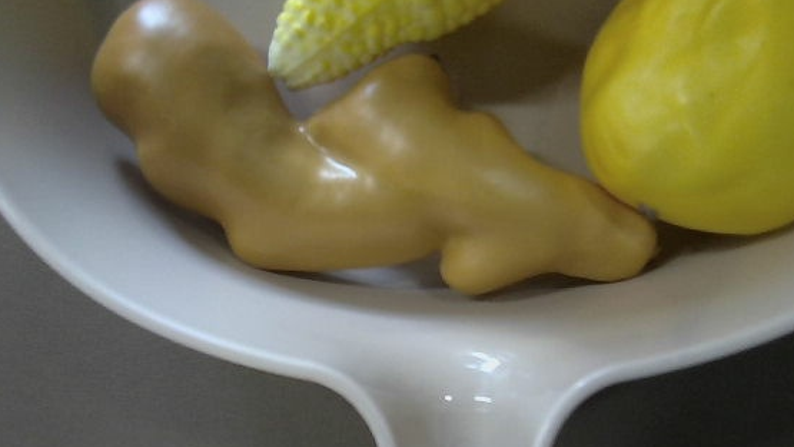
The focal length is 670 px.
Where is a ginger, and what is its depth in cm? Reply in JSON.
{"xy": [395, 175], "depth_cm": 13.9}
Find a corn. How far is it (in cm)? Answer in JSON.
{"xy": [338, 20], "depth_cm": 14.2}
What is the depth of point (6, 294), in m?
0.193
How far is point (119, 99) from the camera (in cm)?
13.9
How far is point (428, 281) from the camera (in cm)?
16.9
